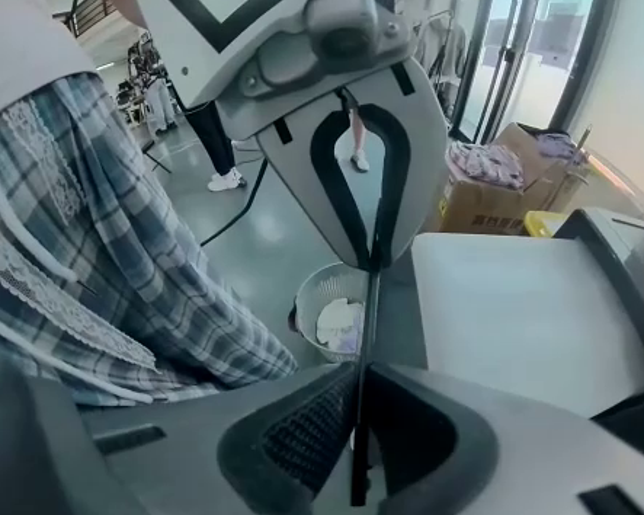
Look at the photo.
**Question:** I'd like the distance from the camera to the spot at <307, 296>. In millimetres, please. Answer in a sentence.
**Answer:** The photo places the spot at <307, 296> at a depth of 751 mm.

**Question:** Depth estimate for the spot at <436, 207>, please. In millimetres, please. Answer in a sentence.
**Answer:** The camera's distance to the spot at <436, 207> comes out to 1048 mm.

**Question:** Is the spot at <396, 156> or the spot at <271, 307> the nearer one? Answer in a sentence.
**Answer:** In the depth comparison of the spot at <396, 156> and the spot at <271, 307>, the closer one is the spot at <396, 156>.

